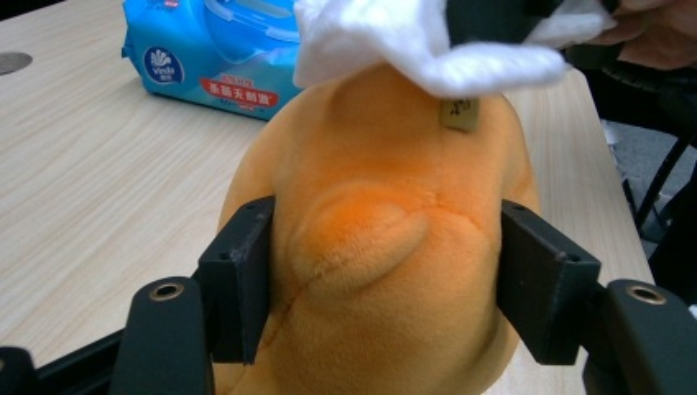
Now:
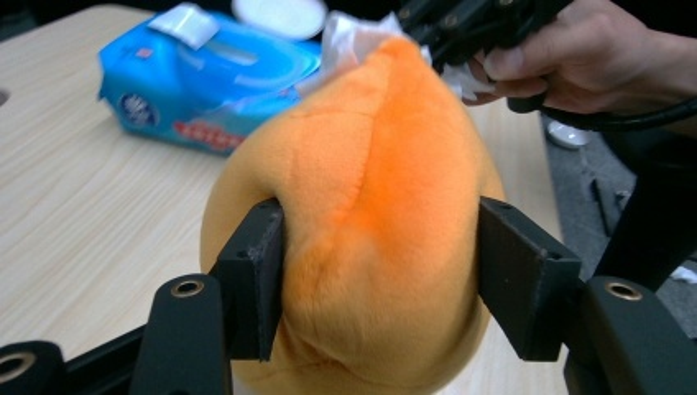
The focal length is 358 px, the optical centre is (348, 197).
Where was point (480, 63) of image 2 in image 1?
out of view
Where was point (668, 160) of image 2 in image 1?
out of view
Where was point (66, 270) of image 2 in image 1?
[83, 224]
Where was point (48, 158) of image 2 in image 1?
[69, 116]
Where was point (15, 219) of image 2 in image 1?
[32, 173]
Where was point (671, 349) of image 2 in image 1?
on the gripper
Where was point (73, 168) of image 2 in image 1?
[94, 126]
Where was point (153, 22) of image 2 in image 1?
out of view
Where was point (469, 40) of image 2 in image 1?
out of view
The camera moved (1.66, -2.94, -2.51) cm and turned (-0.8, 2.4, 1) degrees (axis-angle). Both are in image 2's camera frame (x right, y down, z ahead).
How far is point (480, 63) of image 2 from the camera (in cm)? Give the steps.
In image 1: out of view, so can't triangulate
Estimated depth ≈ 16.9 cm
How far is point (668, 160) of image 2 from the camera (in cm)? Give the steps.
In image 1: out of view, so can't triangulate
Estimated depth ≈ 28.3 cm
